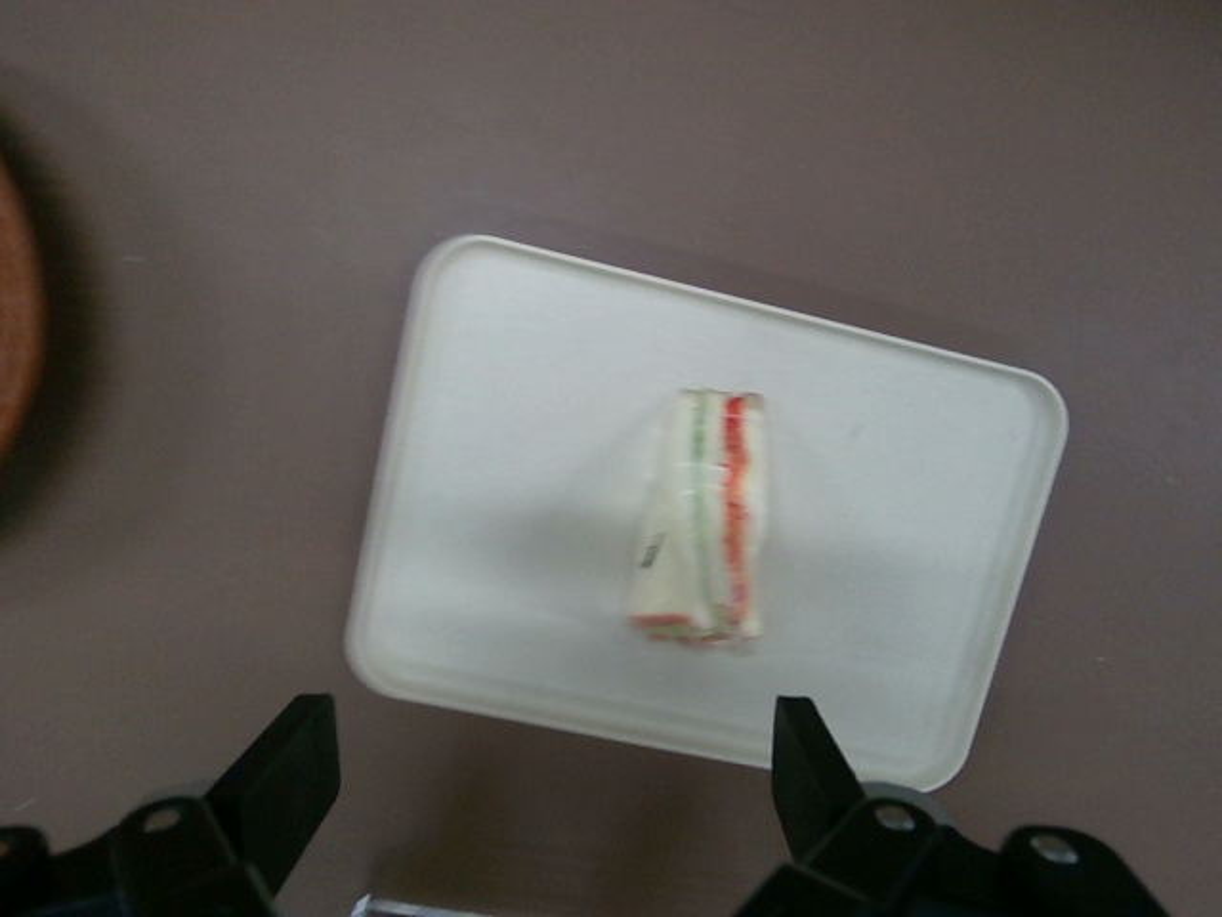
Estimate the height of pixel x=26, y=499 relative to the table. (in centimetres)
Roughly 0.0 centimetres.

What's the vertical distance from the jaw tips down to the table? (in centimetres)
Roughly 26.4 centimetres.

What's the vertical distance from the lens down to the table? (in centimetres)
Roughly 41.9 centimetres.

